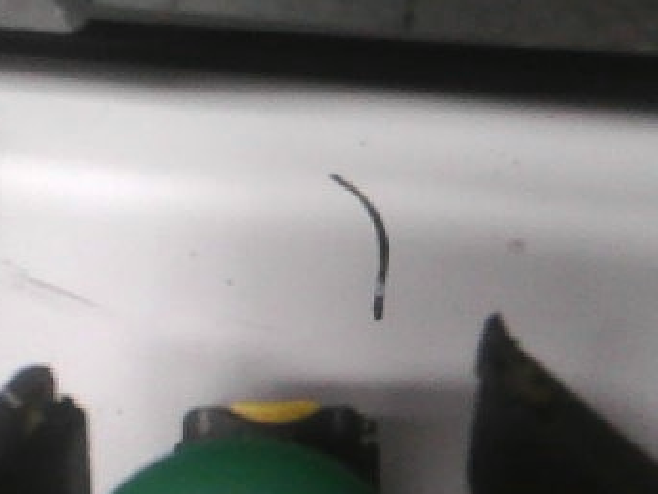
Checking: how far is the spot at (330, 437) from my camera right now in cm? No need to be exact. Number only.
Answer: 13
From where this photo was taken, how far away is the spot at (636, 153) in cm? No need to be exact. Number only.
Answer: 18
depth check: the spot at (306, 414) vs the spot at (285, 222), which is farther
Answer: spot at (285, 222)
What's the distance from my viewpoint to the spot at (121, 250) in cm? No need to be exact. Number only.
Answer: 18
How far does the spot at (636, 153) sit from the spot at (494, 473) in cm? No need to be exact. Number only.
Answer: 9
